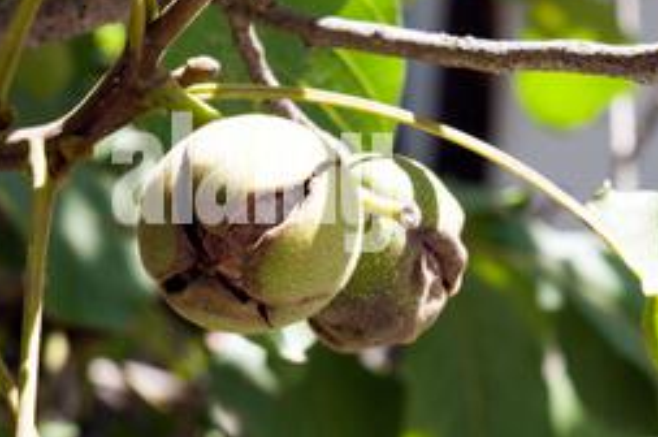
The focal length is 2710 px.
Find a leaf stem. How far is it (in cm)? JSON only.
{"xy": [420, 126], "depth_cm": 59.5}
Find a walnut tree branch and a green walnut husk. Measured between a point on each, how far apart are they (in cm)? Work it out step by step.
Walnut tree branch: pixel (498, 50), depth: about 57.2 cm
Green walnut husk: pixel (250, 225), depth: about 56.5 cm
Difference in the image plane: about 6.4 cm
Depth difference = 57.2 - 56.5 = 0.7 cm
Total distance = sqrt(difference in the image plane^2 + depth difference^2) = sqrt(6.4^2 + 0.7^2) = 6.4 cm
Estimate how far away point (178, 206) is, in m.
0.574
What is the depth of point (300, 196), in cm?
56.5
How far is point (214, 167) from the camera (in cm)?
56.6
